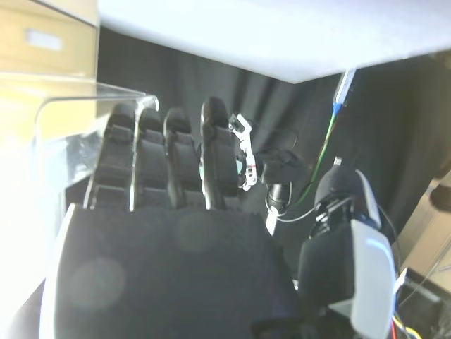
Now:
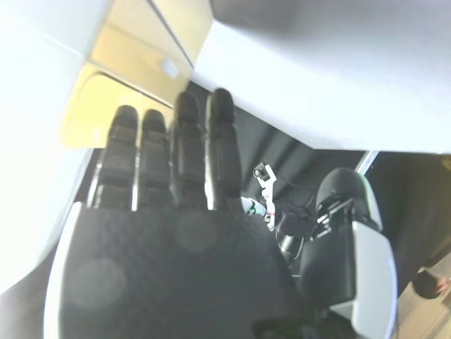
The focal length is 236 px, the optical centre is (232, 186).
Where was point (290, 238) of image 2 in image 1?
[278, 186]
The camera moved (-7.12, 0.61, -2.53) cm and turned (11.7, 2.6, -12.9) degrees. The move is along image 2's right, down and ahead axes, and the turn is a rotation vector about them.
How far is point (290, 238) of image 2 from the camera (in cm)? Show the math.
Same point in image 1: (278, 186)
Lens distortion: small
Corrected for the turn = (278, 186) rotated by (-11.7, -2.6, 12.9) degrees = (261, 244)
Parallax in x = 261 - 290 = -29 px
Pixels from centre = 261 - 232 = 29 px
Depth = (focal length * move right - pixels from centre * move ahead) / parallax = (236 * (-7.12) - 29 * (-2.53)) / (-29) = (-1680.32 - (-73.37)) / (-29) = -1606.95 / (-29) = 55.4 cm
